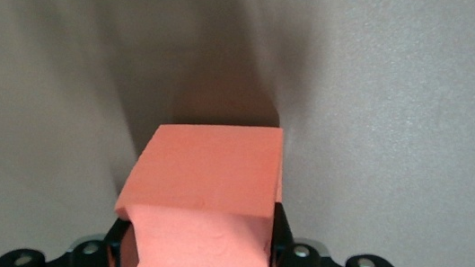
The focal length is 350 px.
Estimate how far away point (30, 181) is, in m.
0.219
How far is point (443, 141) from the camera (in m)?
0.159
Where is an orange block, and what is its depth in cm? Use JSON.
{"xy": [199, 193], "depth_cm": 12.9}
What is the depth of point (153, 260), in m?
0.137
